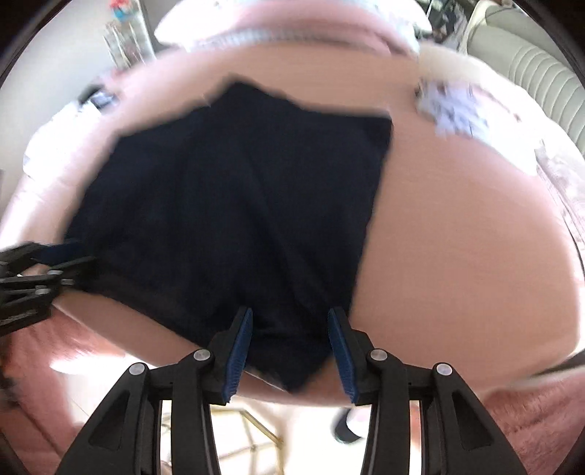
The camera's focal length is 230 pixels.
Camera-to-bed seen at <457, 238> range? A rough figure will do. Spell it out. thirteen centimetres
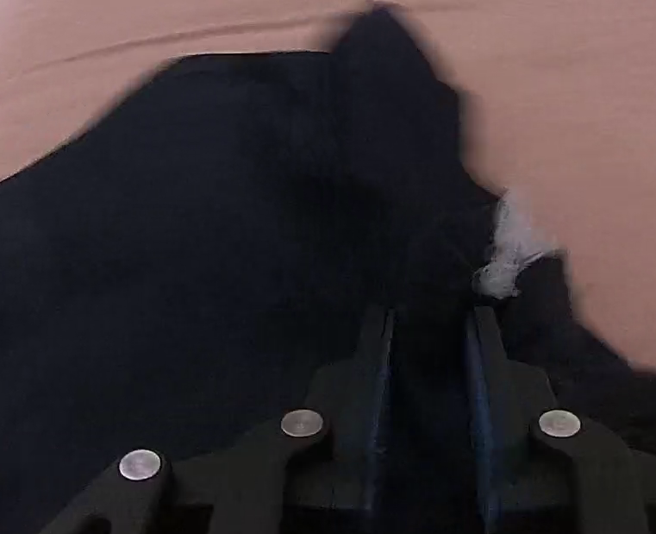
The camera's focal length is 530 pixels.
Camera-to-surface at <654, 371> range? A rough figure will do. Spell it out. thirteen centimetres
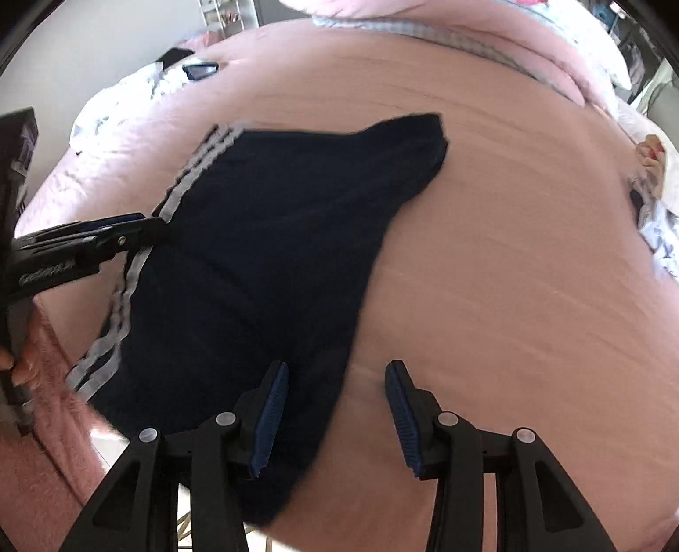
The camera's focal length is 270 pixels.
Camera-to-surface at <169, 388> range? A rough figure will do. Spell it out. thirteen centimetres
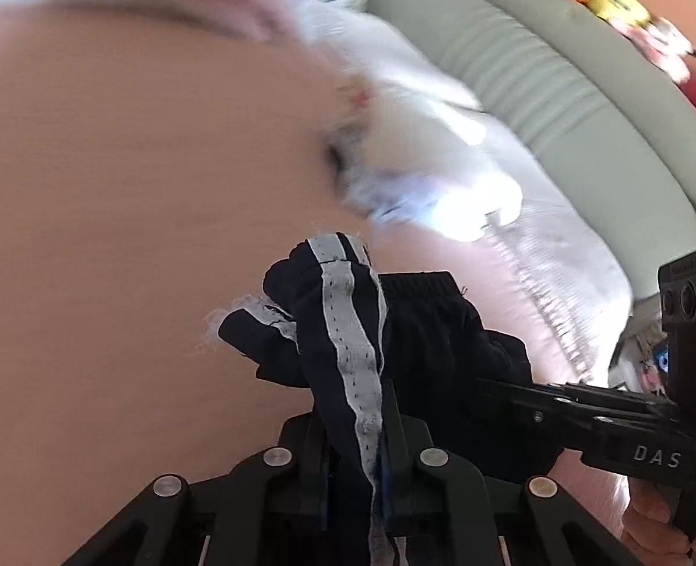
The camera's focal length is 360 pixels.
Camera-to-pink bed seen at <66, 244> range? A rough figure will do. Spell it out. eighteen centimetres
